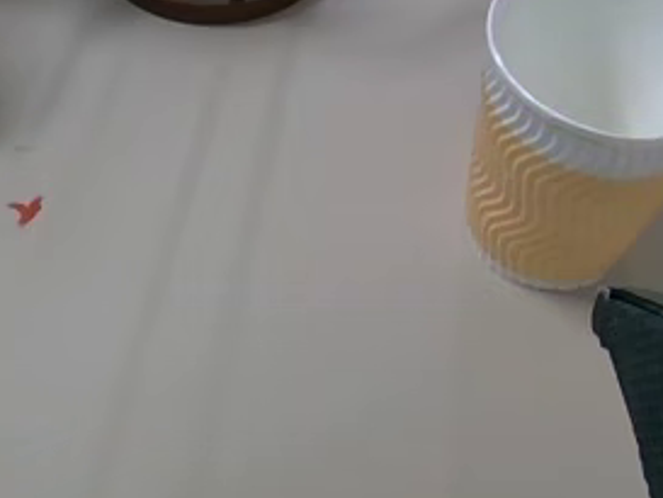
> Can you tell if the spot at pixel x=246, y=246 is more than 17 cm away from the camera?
yes
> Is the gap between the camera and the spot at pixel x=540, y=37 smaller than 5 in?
no
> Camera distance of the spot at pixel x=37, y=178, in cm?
33.7 cm
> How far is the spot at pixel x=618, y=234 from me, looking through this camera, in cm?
30.8 cm
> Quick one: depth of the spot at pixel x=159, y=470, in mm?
281 mm
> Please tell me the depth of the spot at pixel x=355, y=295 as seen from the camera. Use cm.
32.3 cm
